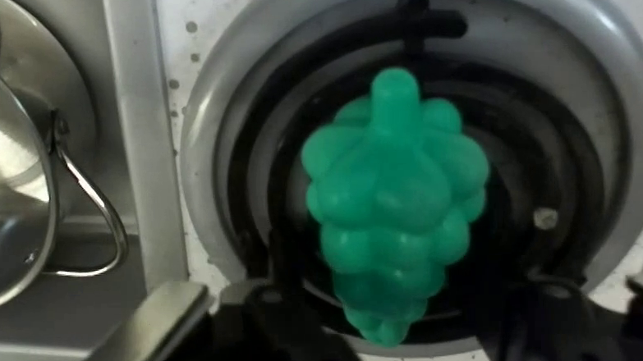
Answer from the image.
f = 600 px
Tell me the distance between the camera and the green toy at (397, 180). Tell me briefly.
Around 12.8 cm.

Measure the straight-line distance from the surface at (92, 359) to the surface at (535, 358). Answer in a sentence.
I get 7.6 cm.

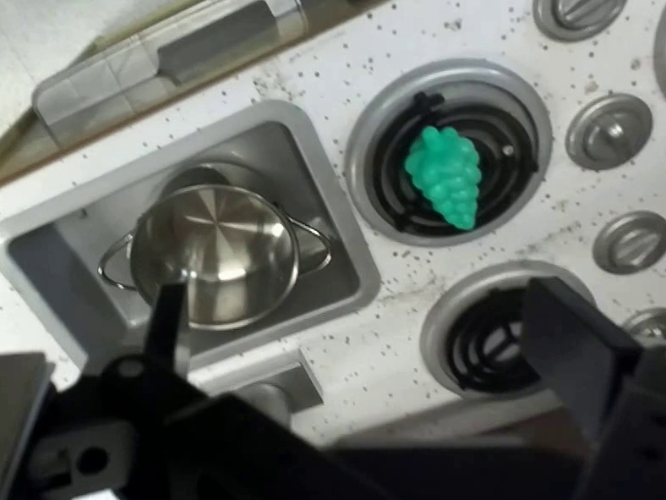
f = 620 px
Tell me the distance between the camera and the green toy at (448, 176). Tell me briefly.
Around 38.4 cm.

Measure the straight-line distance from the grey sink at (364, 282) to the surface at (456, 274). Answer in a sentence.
I get 7.0 cm.

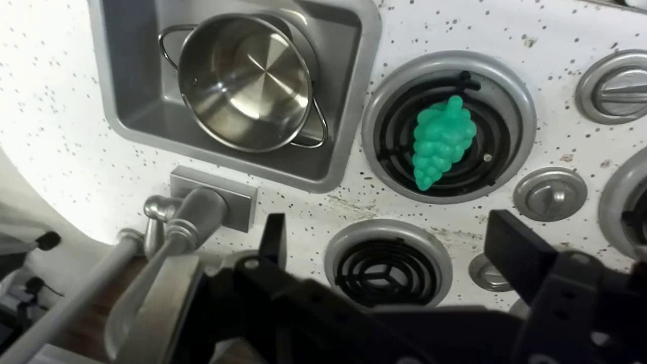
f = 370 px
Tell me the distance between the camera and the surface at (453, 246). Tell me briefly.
Around 37.1 cm.

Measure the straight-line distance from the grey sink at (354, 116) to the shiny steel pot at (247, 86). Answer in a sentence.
I get 12.5 cm.

